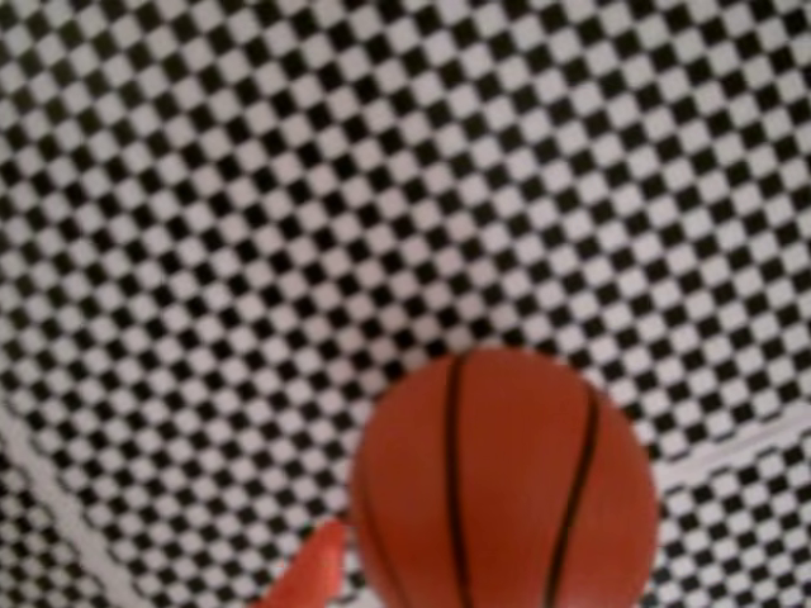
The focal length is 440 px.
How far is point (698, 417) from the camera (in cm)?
12.7
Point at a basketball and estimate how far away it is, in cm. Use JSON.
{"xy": [506, 488], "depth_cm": 6.8}
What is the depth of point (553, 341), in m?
0.123
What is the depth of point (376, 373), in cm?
12.6
